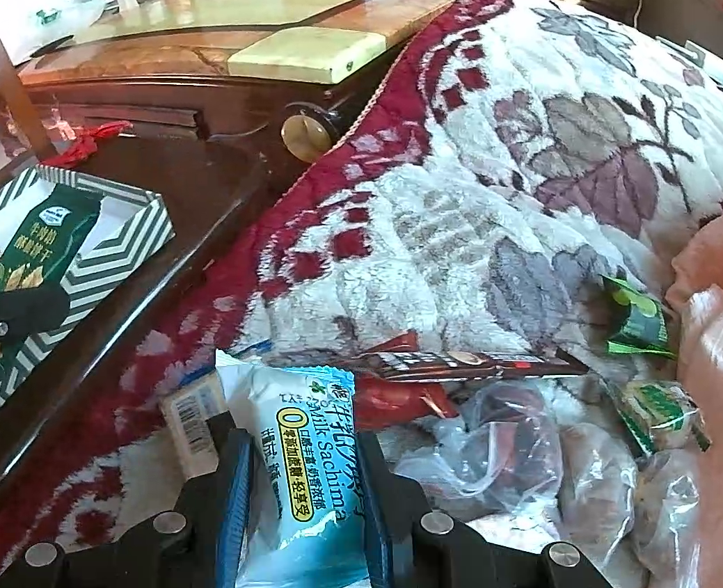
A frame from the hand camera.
In the real scene, the point at (497, 174) and the point at (100, 418) are separated by 36.7 cm, point to point.
Measured from the camera, the farther of the floral plush blanket at (514, 166) and the point at (123, 219) is the floral plush blanket at (514, 166).
In terms of distance to the camera, between the point at (628, 548) and the point at (497, 174) the larger belongs to the point at (497, 174).
Along the optical axis, the point at (351, 153) is offset behind the point at (476, 564) by 32.1 cm.
The z-distance from the camera to the point at (19, 35) is 74.0 cm.
